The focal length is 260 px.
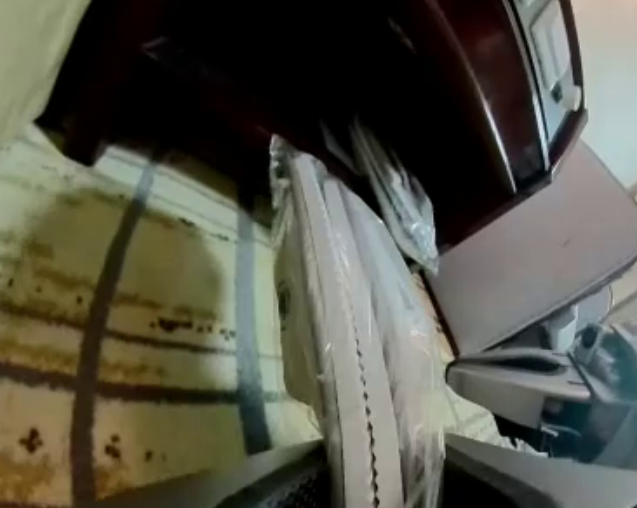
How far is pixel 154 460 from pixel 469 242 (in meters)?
0.823

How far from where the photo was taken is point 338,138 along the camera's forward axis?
0.439 metres

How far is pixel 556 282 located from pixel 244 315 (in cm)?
67.3

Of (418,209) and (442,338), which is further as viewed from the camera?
(442,338)

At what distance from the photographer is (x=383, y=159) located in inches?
14.65

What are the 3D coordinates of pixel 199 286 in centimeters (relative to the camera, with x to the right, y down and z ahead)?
(-11.0, 2.7, 24.2)

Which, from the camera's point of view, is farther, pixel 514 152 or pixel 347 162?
pixel 347 162

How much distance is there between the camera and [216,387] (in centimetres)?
19.2

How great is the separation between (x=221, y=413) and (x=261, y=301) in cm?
12.4

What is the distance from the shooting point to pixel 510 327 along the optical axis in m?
0.518

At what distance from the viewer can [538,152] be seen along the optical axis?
286mm

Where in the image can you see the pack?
[336,331]

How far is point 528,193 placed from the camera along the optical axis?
33.2cm

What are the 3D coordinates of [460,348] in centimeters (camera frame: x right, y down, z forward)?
(37.0, 24.6, 59.7)

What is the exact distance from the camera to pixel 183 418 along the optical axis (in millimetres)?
160

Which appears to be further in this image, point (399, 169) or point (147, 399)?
point (399, 169)

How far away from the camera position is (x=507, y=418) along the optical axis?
0.429 ft

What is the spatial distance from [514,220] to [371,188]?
54.0 cm
